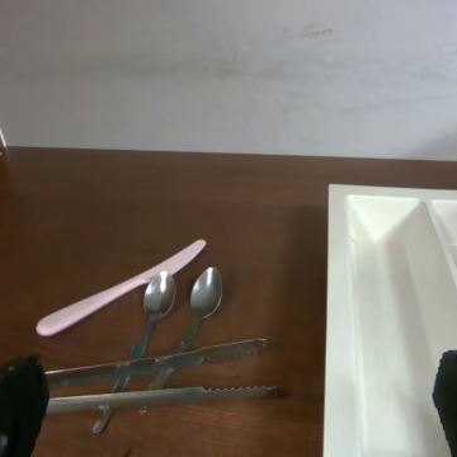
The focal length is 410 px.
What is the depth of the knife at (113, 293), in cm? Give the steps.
Physical span: about 16.6 cm
Endpoints: (37, 332), (202, 248)
Span in pixels = sqrt((202 - 37)^2 + (332 - 248)^2) = 185 px
Distance = focal length * physical span / span in pixels = 410 * 16.6 / 185 = 36.8 cm
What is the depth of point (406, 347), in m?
0.32
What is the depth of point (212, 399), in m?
0.28
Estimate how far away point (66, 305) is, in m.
0.36
